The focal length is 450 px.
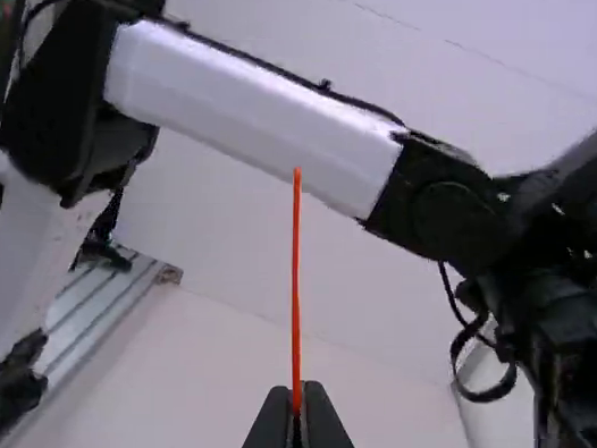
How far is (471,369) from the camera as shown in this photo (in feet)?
2.981

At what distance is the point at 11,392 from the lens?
49.9 centimetres

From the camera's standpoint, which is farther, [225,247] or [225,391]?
[225,247]

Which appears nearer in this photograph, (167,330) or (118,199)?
(167,330)

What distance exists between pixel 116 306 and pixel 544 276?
0.671 meters

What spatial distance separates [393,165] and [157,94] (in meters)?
0.142

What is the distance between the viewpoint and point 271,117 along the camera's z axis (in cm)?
25.1

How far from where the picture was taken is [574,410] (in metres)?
0.170

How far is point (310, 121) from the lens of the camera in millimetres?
246

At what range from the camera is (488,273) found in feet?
0.835

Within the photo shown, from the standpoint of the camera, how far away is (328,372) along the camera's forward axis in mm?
832

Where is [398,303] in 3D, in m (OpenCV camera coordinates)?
(0.199, 0.158, 0.880)

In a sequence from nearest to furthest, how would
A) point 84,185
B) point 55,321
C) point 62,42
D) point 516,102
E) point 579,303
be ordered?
point 579,303, point 62,42, point 84,185, point 55,321, point 516,102

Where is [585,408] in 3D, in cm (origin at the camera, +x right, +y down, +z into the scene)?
(11.1, 7.2, 16.9)

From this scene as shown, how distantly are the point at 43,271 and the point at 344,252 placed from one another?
584mm

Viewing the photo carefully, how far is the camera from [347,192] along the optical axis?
24.8 cm

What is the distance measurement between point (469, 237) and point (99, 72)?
227mm

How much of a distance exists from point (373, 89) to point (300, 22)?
0.522 feet

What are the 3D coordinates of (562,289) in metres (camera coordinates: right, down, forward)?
(0.130, 0.032, 0.217)

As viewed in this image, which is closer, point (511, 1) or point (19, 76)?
point (19, 76)

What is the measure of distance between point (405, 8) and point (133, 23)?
0.563 m

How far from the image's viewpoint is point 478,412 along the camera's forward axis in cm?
83.3

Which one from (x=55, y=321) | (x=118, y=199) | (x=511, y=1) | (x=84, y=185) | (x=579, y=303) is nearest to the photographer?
(x=579, y=303)
